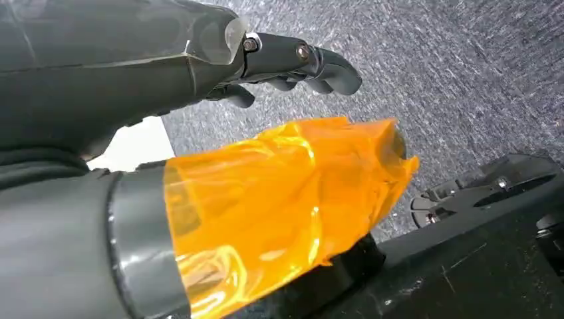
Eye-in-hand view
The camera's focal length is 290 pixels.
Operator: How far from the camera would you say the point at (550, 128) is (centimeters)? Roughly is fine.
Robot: The camera is 38 cm from the point at (550, 128).
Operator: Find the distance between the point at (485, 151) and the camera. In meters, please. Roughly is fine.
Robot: Close to 0.43 m.
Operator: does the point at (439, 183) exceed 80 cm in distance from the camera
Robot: no
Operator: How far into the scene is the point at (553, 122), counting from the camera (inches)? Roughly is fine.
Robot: Approximately 15 in.
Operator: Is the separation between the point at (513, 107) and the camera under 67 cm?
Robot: yes
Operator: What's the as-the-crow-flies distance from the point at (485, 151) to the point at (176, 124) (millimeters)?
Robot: Around 912 mm.
